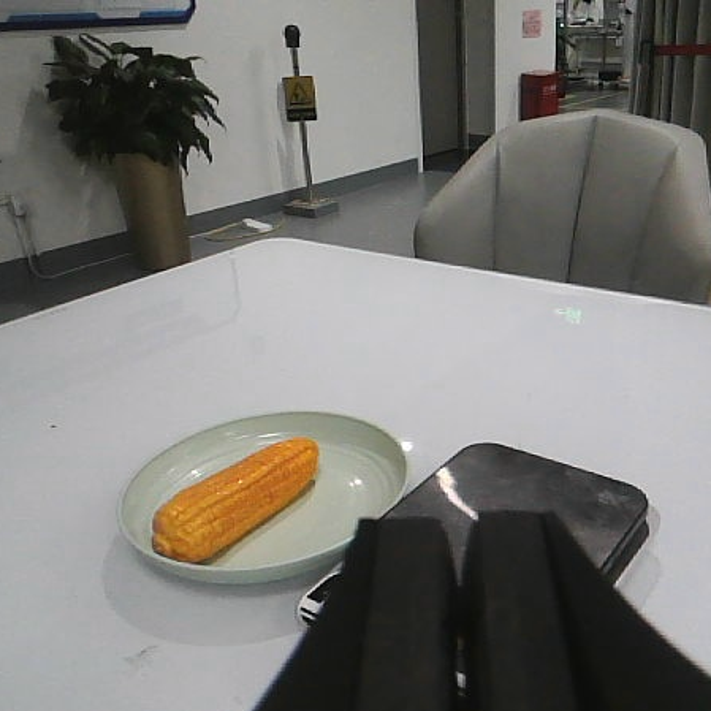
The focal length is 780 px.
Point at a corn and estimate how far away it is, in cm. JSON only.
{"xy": [217, 510], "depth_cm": 49.3}
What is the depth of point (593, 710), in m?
0.080
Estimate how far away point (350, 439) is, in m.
0.613
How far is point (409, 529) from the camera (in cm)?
11.7
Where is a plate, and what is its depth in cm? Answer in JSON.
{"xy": [361, 463], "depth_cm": 59.3}
